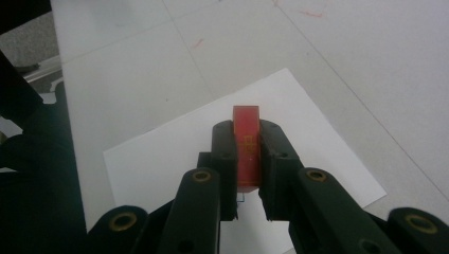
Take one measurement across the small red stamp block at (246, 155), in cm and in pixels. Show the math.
Real size ≈ 3.7 cm
Endpoints: (246, 106), (246, 189)
Size in the image = 189 - 106 = 83 px
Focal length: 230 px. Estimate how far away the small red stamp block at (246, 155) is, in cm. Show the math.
Depth = focal length * real size / size in the image = 230 * 3.7 / 83 = 10.3 cm
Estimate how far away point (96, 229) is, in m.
0.054
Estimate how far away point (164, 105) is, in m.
0.174
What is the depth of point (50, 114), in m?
0.264
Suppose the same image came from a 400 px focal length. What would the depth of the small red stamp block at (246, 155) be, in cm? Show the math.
Depth = focal length * real size / size in the image = 400 * 3.7 / 83 = 17.8 cm
